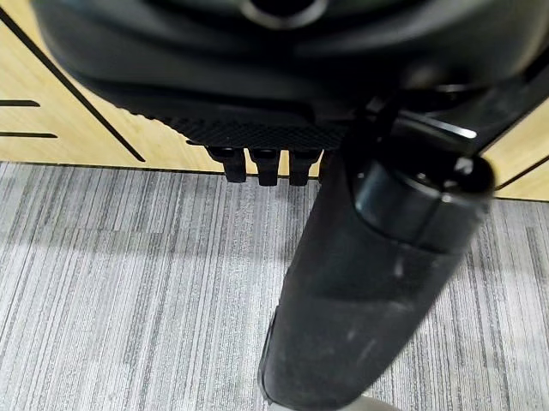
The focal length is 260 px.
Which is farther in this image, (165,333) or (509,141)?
(165,333)

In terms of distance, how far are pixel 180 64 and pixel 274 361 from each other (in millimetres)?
88

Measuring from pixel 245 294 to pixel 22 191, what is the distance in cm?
61.0

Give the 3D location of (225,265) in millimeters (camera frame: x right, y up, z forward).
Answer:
(-140, -108, 582)

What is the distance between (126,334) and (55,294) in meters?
0.187

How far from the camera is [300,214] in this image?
24.40 inches

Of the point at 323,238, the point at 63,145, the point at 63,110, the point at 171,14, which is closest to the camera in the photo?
the point at 171,14

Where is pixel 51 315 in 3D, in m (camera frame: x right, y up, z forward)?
(-0.499, -0.206, 0.547)

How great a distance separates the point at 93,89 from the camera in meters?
0.055

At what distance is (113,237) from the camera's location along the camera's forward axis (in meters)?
0.600

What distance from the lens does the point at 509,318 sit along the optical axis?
0.551 m

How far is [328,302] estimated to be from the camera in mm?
63

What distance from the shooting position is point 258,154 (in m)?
0.125

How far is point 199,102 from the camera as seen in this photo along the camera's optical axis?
56 millimetres

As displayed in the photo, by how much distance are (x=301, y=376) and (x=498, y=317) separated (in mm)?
665

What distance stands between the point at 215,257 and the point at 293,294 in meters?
0.546

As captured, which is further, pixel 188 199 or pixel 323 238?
pixel 188 199

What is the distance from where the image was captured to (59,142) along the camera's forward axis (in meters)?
0.493

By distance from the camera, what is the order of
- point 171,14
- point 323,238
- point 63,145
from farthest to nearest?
point 63,145 > point 323,238 > point 171,14

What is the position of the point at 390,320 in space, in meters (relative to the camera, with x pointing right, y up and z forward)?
(0.024, -0.024, 0.061)

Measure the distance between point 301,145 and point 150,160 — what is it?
557 millimetres

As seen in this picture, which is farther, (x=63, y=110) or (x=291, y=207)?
(x=291, y=207)

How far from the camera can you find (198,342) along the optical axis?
0.535 metres
